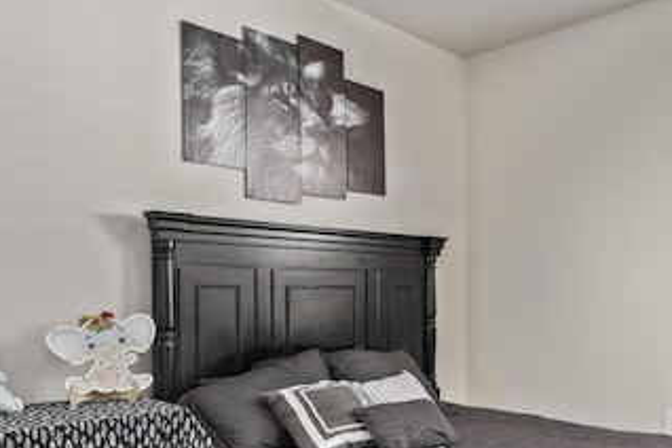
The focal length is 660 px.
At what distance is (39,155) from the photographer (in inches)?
107

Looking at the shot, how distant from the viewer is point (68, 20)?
2849 mm

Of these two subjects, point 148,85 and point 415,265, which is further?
point 415,265

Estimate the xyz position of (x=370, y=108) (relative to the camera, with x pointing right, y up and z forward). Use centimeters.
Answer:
(22, 65, 385)

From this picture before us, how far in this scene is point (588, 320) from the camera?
11.8 feet

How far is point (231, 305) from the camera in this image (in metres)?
3.04

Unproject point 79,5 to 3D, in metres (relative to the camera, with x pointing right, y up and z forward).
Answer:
(-0.97, 0.84, 2.88)

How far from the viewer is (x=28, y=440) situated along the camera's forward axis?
80.6 inches

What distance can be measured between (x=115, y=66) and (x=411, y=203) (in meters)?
1.80

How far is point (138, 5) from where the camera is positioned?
3035 mm

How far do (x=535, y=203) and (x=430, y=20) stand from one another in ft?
4.09

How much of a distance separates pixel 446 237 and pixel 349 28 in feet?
4.48

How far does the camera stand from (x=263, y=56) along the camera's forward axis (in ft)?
11.1

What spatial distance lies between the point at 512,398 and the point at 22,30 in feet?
10.2

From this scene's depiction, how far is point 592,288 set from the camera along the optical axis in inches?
141

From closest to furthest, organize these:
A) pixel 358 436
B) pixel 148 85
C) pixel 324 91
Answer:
pixel 358 436
pixel 148 85
pixel 324 91

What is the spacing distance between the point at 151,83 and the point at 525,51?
2.27m

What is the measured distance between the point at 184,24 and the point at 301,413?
5.83 ft

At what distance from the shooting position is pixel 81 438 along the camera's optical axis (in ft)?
7.04

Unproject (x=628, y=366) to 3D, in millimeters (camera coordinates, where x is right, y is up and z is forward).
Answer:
(1613, -784, 3373)

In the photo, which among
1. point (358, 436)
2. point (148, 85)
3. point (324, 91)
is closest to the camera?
point (358, 436)

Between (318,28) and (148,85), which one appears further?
(318,28)

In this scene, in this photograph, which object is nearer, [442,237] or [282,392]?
[282,392]
